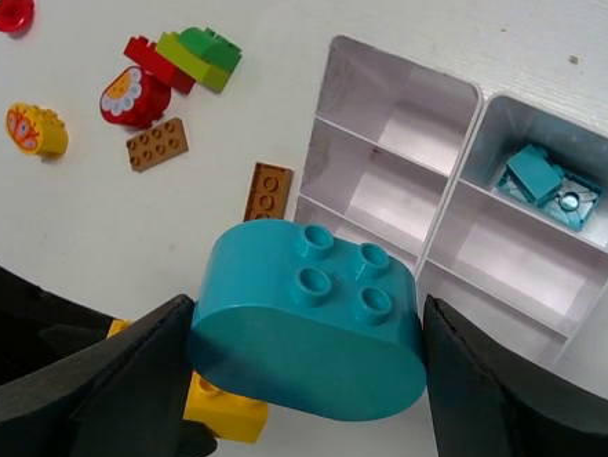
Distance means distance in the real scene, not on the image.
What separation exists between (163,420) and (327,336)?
41 millimetres

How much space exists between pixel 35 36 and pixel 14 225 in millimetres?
211

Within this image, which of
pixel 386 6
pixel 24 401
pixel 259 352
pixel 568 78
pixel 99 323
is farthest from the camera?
pixel 386 6

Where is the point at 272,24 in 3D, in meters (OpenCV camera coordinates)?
(-0.028, -0.180, 0.485)

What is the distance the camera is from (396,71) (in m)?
0.324

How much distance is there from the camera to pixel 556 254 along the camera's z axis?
0.372 m

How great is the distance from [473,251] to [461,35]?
6.53 inches

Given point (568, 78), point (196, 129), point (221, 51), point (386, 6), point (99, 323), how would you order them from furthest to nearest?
point (196, 129), point (221, 51), point (386, 6), point (568, 78), point (99, 323)

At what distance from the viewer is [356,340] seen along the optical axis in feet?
0.411

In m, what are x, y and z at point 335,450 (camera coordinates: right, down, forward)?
(0.026, 0.186, 0.443)

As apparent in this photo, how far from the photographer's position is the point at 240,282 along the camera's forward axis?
0.129 m

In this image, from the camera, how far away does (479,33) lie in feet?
1.331

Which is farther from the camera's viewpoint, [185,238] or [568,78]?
[185,238]

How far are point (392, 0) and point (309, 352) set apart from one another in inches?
14.99

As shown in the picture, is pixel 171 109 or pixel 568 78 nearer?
pixel 568 78

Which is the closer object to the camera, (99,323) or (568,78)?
(99,323)

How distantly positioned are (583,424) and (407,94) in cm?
34.6

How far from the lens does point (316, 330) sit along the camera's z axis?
12.4 centimetres

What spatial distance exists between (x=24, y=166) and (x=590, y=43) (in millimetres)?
574

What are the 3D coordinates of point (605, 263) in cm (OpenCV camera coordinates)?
(16.3, 1.9, 28.0)

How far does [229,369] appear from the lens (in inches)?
5.35

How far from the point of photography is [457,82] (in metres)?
0.284

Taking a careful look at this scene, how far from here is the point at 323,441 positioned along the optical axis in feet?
1.470
